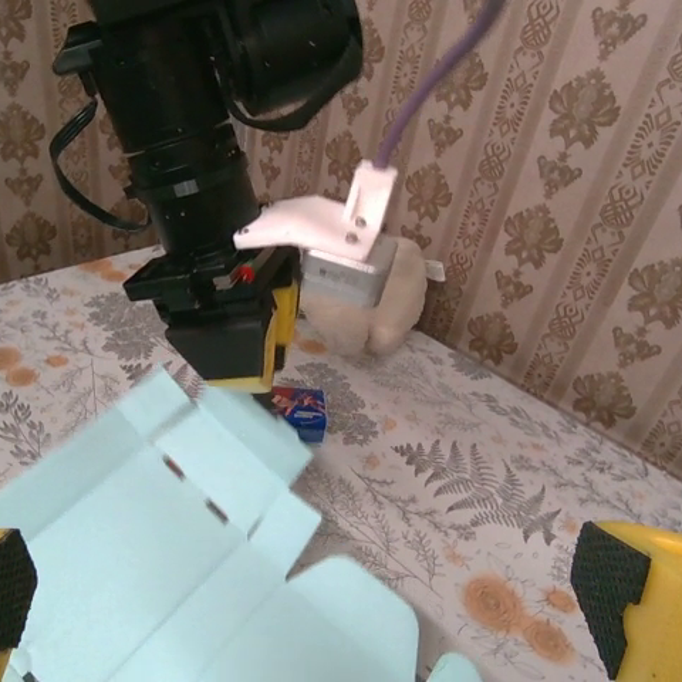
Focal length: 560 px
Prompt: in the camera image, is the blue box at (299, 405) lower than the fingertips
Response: No.

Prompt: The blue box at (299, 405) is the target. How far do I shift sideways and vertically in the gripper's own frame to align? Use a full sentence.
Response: The sideways and vertical offset from the gripper's axis to the blue box at (299, 405) is 0.3 cm right and 20.4 cm down.

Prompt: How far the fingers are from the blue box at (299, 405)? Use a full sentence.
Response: Measured from the fingertips, the blue box at (299, 405) is 42.8 cm away.

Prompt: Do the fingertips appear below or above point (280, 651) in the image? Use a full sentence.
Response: The fingertips appear above point (280, 651) in the image.

